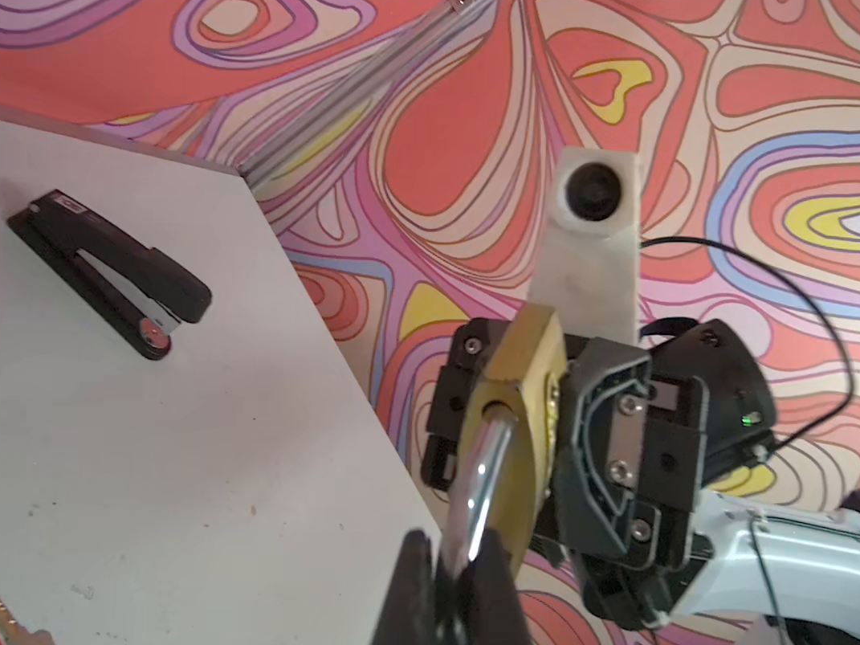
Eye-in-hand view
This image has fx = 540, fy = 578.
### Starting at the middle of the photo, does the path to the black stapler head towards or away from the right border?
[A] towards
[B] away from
B

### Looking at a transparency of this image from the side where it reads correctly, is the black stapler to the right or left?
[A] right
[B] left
B

